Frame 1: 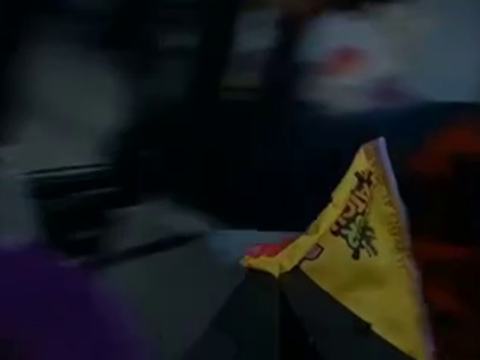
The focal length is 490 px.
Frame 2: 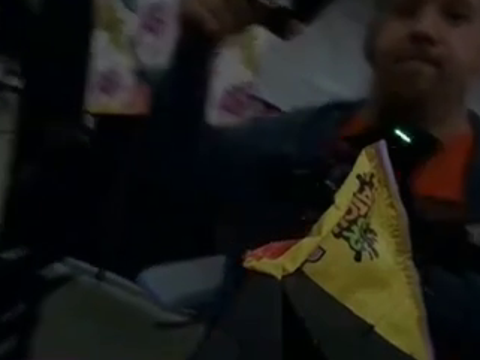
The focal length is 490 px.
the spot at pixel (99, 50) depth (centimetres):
223.5
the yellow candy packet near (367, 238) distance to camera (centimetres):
11.6
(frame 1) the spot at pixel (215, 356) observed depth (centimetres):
6.3
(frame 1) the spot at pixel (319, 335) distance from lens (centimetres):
7.2
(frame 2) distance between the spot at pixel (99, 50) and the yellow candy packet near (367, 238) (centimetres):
230.4
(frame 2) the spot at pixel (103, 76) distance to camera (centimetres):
225.1
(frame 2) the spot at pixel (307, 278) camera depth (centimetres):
9.7
